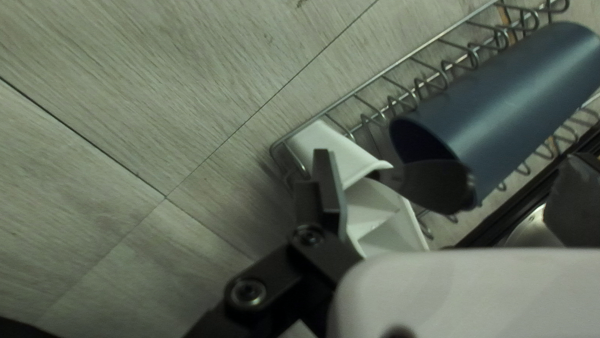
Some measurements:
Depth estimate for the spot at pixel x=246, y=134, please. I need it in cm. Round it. 30 centimeters
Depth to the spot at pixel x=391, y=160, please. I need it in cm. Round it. 37 centimeters
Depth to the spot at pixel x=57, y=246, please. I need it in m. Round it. 0.29 meters
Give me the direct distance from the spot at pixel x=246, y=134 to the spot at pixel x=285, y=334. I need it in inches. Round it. 10 inches
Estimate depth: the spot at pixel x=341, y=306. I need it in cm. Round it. 7 centimeters
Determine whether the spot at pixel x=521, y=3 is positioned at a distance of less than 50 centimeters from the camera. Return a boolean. True
